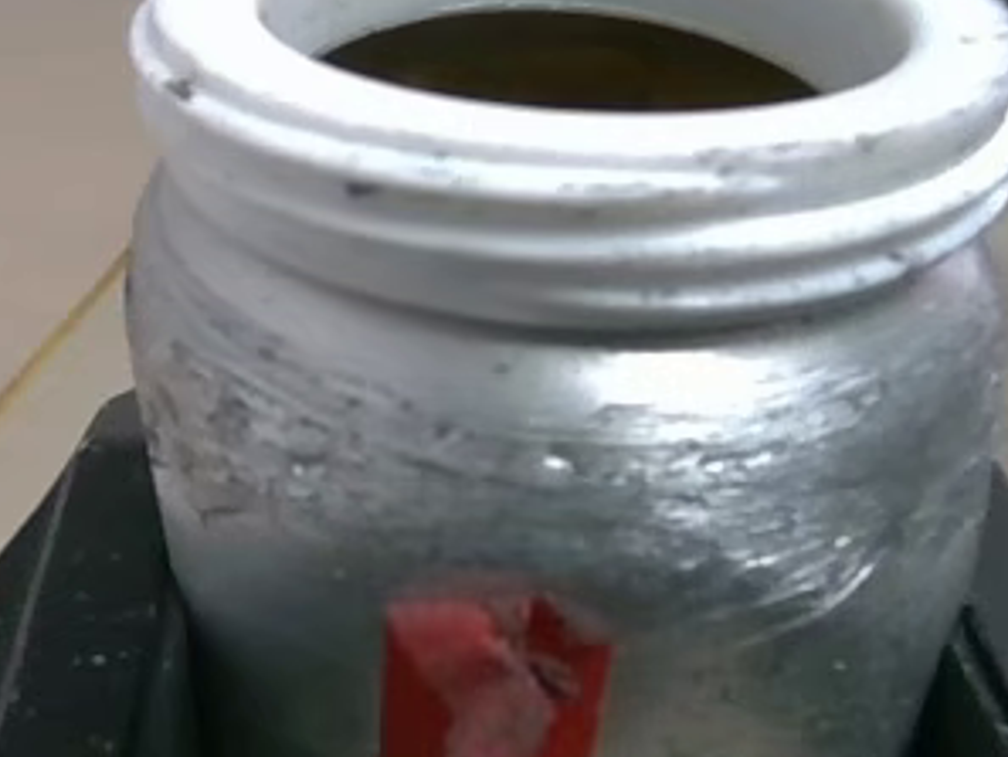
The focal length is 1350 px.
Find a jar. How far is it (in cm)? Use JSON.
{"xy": [551, 626], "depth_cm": 5.7}
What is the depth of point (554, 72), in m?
0.07
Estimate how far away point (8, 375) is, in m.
0.41
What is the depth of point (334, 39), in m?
0.07
